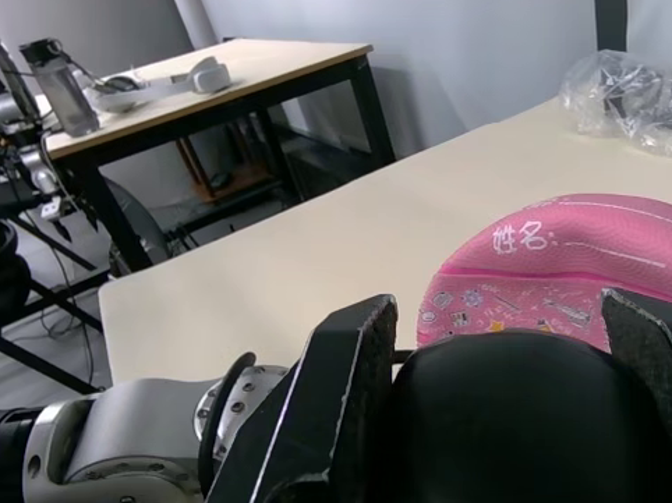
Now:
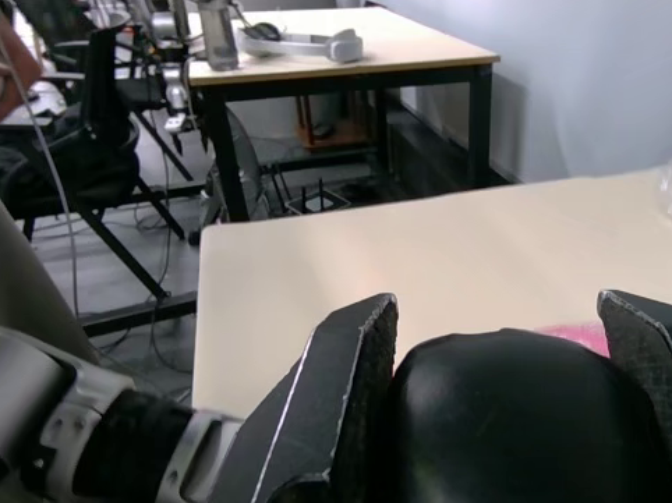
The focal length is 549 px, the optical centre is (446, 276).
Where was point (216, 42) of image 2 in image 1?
[69, 110]
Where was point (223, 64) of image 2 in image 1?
[83, 129]
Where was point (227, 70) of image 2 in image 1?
[89, 133]
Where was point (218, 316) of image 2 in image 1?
[137, 369]
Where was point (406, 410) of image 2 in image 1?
on the gripper
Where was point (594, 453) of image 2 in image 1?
on the gripper
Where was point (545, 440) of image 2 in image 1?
on the gripper
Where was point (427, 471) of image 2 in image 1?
on the gripper
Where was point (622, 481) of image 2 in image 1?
on the gripper
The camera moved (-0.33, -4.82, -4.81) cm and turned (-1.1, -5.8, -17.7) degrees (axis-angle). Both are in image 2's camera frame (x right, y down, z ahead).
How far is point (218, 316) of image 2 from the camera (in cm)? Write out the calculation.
In image 1: (137, 369)
Lens distortion: small
Without the rotation = (137, 369) rotated by (1.1, 5.8, 17.7) degrees = (195, 269)
Disparity in y = 269 - 316 = -47 px
Pixels from centre = 269 - 276 = -7 px
Depth = (focal length * move down - pixels from centre * move ahead) / disparity = (549 * (-4.82) - (-7) * (-4.81)) / (-47) = (-2646.18 - 33.67) / (-47) = -2679.85 / (-47) = 57.0 cm
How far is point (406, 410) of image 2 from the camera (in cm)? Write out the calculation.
In image 1: it moves with the camera, so can't triangulate
Depth by eye ~ 7.5 cm
